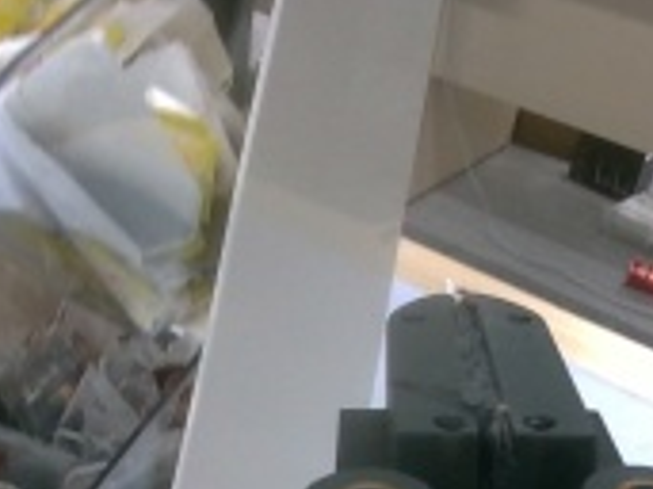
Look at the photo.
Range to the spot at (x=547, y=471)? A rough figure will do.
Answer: around 80 millimeters
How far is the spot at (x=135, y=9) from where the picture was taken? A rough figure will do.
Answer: around 162 millimeters
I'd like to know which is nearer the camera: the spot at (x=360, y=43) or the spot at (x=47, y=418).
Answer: the spot at (x=360, y=43)
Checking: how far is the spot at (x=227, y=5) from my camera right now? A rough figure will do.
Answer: around 188 millimeters
